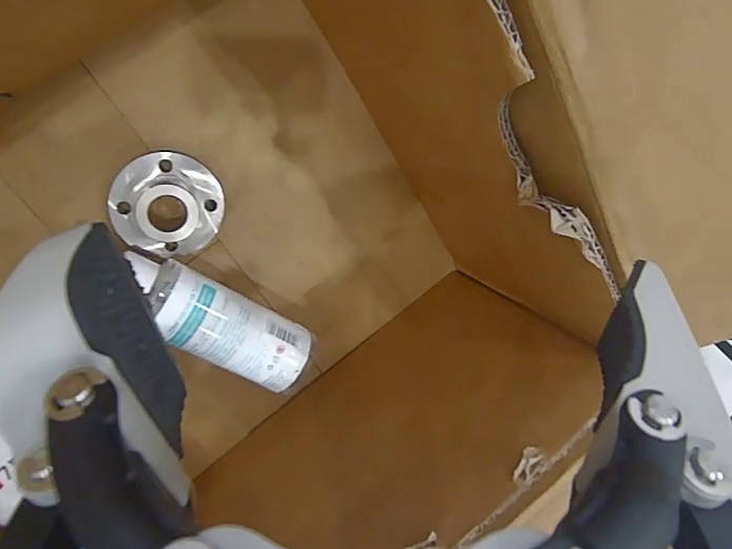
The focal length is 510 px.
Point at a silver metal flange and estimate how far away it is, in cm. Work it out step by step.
Pixel: (164, 201)
Endpoints: (110, 189), (222, 215)
Apparent size = √((222 − 110)² + (215 − 189)²) = 115 px
Actual size ≈ 5.6 cm
Distance = focal length × actual size / apparent size = 510 × 5.6 / 115 = 24.8 cm
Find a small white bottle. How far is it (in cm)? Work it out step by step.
Pixel: (200, 317)
Endpoints: (193, 354), (227, 287)
Apparent size = √((227 − 193)² + (354 − 287)²) = 75 px
Actual size ≈ 3.8 cm
Distance = focal length × actual size / apparent size = 510 × 3.8 / 75 = 25.8 cm
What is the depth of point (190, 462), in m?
0.31
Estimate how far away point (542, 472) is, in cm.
21.4
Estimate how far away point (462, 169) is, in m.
0.25
